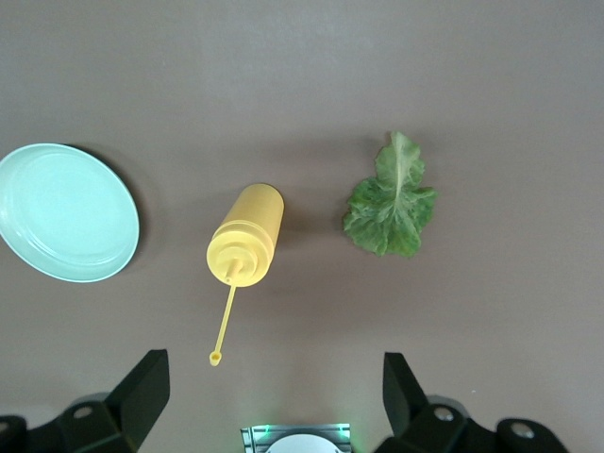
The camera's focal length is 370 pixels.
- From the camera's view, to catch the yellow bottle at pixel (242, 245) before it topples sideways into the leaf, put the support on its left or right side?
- Right
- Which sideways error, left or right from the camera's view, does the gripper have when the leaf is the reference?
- Left
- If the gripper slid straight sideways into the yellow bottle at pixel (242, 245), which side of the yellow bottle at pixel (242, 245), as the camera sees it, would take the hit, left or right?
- Right
